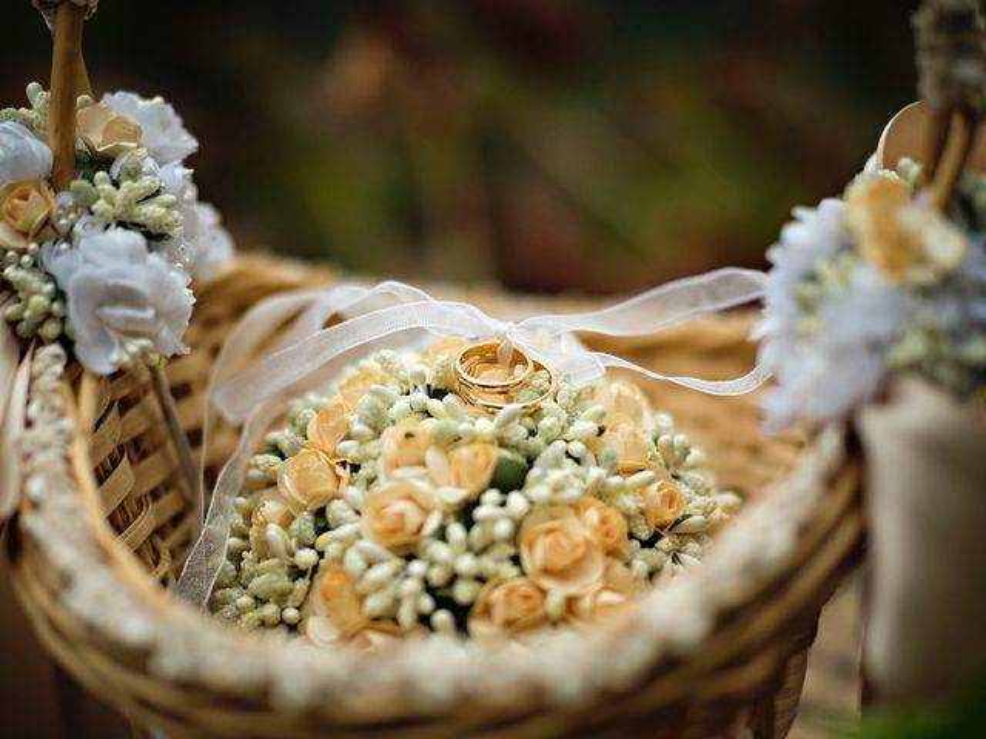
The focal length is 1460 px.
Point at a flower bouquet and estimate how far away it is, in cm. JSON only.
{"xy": [464, 501], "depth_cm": 29.1}
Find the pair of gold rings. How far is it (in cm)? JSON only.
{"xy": [499, 376], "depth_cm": 32.8}
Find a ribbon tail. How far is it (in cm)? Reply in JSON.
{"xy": [660, 307], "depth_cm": 36.8}
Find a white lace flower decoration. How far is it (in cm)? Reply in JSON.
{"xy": [823, 322], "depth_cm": 25.9}
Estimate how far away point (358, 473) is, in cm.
31.2
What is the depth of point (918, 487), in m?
0.248
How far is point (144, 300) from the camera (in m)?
0.301
